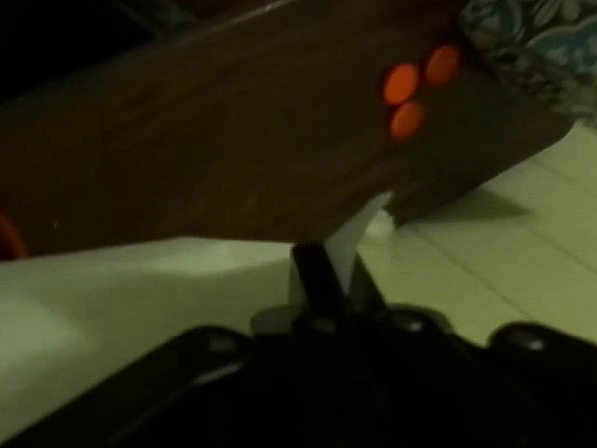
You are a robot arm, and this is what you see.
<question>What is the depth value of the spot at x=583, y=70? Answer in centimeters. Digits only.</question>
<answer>52.1</answer>
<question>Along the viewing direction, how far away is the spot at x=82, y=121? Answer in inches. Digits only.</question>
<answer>17.4</answer>
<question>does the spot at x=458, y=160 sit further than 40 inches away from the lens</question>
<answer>no</answer>
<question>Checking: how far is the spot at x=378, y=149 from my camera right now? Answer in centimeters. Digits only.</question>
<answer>62.5</answer>
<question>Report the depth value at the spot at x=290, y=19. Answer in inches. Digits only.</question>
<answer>19.5</answer>
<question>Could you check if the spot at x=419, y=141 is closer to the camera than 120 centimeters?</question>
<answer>yes</answer>
